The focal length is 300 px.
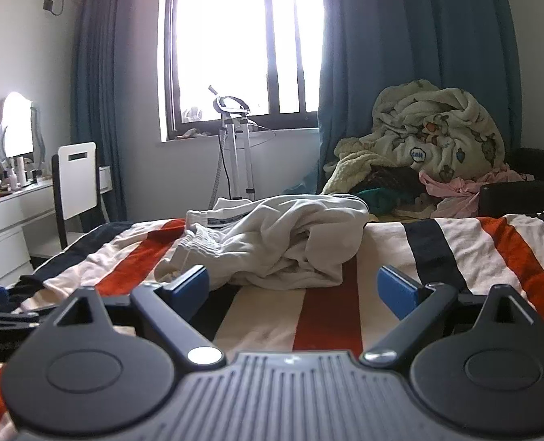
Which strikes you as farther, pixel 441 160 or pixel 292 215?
pixel 441 160

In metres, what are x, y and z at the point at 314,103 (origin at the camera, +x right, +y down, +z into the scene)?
(0.266, -0.744, 1.805)

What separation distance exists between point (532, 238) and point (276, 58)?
177.1cm

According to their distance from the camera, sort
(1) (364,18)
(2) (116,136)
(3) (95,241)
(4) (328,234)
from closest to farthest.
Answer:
(4) (328,234) → (3) (95,241) → (1) (364,18) → (2) (116,136)

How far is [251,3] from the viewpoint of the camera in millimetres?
1665

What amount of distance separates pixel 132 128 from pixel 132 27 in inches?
30.05

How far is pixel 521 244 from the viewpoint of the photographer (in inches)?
19.61

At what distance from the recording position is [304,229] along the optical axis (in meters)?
0.49

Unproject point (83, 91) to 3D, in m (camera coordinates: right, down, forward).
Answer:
(-1.391, -0.895, 1.735)

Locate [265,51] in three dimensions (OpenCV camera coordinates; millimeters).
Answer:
(-56, -1097, 1757)

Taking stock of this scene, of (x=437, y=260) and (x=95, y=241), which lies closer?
(x=437, y=260)

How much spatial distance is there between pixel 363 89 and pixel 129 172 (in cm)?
163.6

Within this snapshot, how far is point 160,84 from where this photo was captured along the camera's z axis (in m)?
1.81

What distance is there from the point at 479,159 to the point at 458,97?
1.011 ft

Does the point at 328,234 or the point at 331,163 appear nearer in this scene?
the point at 328,234

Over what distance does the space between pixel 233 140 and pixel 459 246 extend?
4.254 feet

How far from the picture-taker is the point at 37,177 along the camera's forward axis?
1.50 meters

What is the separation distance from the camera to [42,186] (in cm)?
121.0

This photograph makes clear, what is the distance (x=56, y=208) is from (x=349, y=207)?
1.34 m

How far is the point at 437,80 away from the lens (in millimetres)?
1489

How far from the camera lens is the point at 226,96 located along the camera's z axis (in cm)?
150.9

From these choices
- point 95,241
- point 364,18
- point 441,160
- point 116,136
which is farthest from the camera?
point 116,136

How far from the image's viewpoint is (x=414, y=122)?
134.0 centimetres
